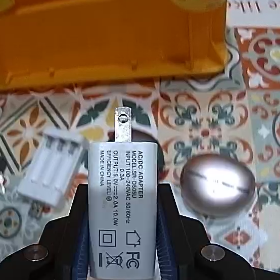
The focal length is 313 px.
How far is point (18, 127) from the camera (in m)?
0.337
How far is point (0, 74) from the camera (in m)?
0.350
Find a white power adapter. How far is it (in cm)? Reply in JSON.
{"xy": [123, 223], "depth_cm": 9.4}
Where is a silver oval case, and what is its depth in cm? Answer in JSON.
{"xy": [216, 183], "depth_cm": 23.4}
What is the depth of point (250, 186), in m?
0.231
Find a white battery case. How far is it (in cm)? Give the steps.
Location: (52, 166)
Edges: (37, 201), (70, 131)
Size in pixels = √((70 - 37)² + (201 - 131)²) = 77 px
Physical size ≈ 7.4 cm
Depth = focal length · physical size / size in pixels = 313 · 7.4 / 77 = 30.1 cm
